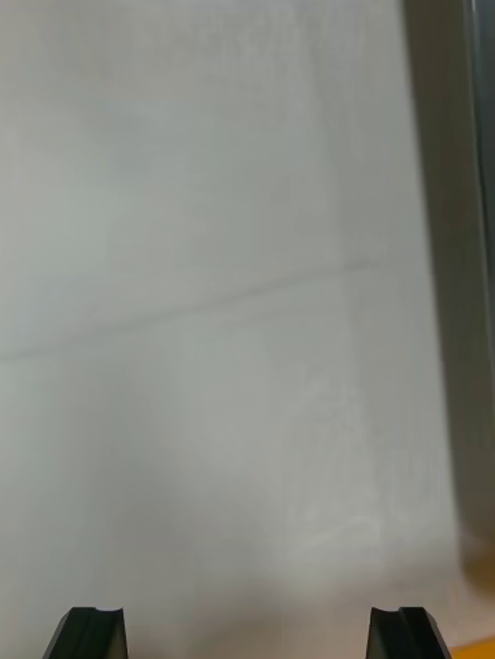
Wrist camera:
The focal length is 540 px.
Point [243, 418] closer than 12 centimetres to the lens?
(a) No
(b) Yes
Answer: (a) No
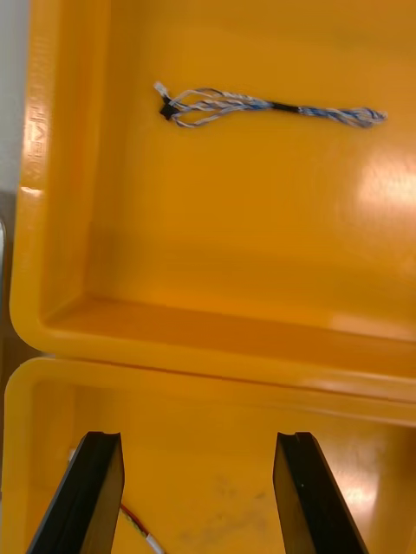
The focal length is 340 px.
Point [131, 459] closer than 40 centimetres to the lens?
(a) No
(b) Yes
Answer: (b) Yes
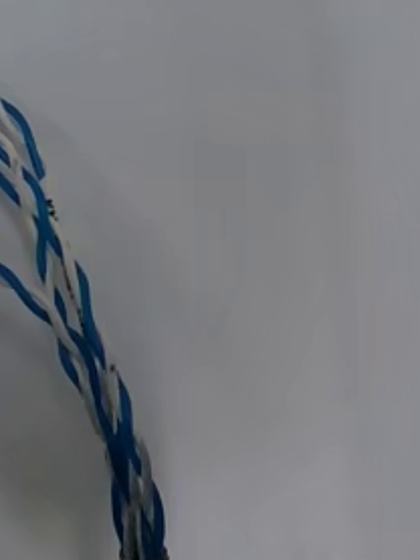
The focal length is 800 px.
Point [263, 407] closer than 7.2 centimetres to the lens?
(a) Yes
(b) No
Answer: (b) No
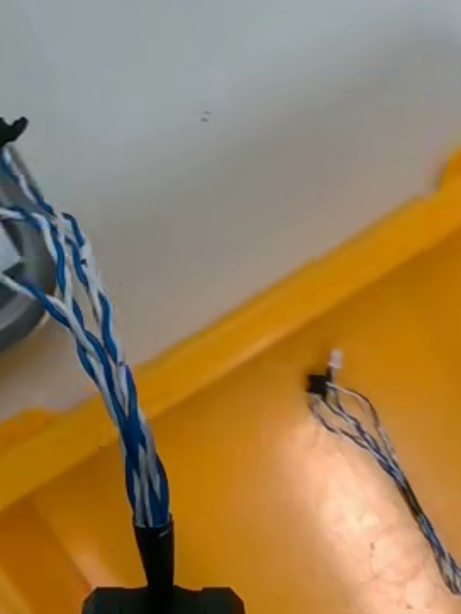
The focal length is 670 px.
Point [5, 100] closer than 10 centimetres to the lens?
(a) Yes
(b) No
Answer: (b) No
